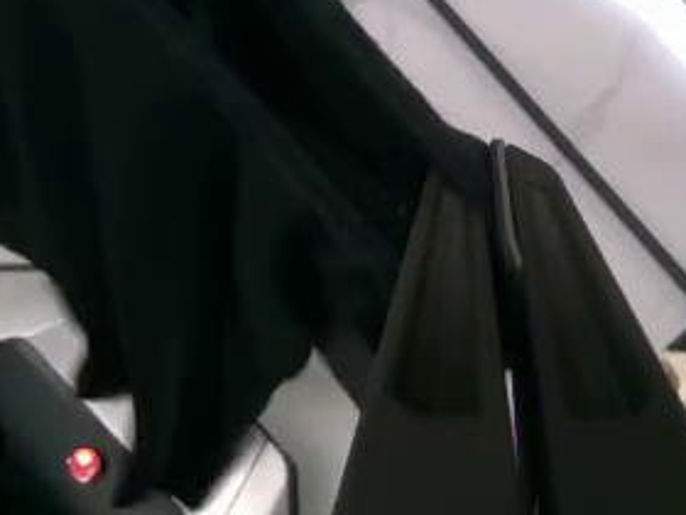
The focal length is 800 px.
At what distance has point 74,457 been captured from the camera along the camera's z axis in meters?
0.672

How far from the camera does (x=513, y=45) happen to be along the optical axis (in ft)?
3.732

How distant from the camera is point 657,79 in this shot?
3.727 feet

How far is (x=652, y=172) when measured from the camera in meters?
1.095

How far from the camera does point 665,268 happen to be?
1045 millimetres

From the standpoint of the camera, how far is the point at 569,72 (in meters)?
1.132

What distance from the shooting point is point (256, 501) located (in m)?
0.679

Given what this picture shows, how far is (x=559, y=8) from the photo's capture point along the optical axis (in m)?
1.160

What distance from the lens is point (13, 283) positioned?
0.715m
